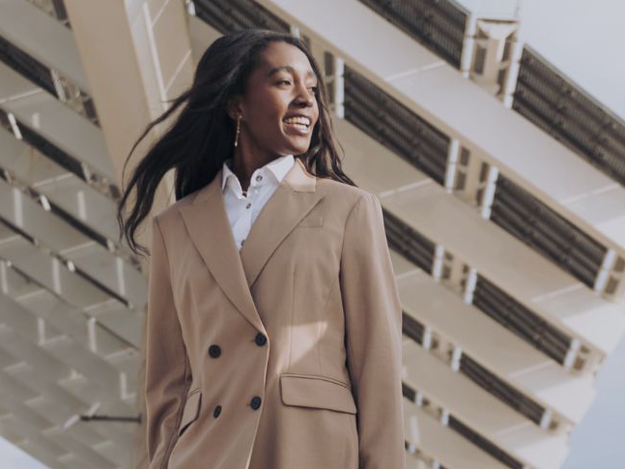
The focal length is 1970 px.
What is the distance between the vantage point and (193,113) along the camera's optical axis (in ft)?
12.6

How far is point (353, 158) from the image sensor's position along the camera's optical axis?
15226 millimetres

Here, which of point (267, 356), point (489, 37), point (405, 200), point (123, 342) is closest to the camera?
point (267, 356)

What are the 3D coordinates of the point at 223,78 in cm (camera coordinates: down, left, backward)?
(-30, 17, -374)

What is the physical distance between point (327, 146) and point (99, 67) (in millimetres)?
8334

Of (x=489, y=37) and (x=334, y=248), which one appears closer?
(x=334, y=248)

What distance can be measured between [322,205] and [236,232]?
0.18 m

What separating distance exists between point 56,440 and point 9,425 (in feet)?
4.17

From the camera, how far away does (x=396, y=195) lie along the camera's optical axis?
15.3 metres

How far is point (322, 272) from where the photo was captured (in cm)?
364

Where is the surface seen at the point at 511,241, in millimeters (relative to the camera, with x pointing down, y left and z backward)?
(55, -1616, -15966)

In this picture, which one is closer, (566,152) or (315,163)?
(315,163)

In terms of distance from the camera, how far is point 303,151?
148 inches

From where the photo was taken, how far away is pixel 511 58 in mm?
12957

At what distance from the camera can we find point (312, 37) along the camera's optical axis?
1249cm

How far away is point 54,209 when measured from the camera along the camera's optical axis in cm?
2266

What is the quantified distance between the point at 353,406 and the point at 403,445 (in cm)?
18

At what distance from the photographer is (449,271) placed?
18.1m

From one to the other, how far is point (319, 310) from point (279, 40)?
0.53m

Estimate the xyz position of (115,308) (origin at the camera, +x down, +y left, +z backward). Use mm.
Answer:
(995, 2636, -26377)

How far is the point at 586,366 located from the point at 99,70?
787 cm

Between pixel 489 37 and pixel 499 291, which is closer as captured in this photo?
pixel 489 37

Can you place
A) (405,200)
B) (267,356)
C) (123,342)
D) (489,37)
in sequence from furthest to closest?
(123,342) → (405,200) → (489,37) → (267,356)
